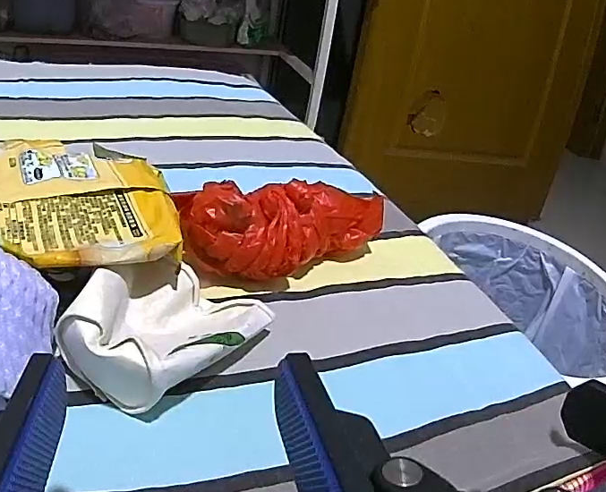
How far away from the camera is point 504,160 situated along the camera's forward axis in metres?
1.582

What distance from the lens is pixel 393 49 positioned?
1.249 m

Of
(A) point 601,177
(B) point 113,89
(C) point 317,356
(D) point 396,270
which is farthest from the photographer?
(A) point 601,177

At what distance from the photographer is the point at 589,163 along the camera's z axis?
8.902 feet

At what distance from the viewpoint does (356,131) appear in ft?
4.377

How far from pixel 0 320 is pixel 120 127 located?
306mm

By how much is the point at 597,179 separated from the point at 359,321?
2.682 metres

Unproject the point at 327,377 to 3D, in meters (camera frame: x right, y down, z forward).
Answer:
(0.013, 0.061, 0.251)

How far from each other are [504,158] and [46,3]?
4.379 ft

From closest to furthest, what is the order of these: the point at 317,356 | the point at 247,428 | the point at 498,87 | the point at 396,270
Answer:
the point at 247,428
the point at 317,356
the point at 396,270
the point at 498,87

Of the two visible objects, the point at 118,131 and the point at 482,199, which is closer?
the point at 118,131

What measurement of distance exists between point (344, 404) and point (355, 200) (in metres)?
0.137

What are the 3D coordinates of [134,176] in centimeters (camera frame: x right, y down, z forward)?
(-8.6, -3.6, 27.2)

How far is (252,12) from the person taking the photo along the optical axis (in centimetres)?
129.2

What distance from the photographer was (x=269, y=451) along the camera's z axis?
20.7cm

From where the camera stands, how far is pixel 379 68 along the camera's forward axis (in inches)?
49.76

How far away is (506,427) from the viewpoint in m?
0.244

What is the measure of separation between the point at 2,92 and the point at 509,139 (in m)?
1.431

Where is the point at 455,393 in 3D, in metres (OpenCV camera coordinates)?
(0.077, 0.071, 0.259)

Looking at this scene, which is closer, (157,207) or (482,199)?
(157,207)

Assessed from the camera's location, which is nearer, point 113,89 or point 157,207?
point 157,207

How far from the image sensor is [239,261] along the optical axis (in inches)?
11.01

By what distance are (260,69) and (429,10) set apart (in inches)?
19.18
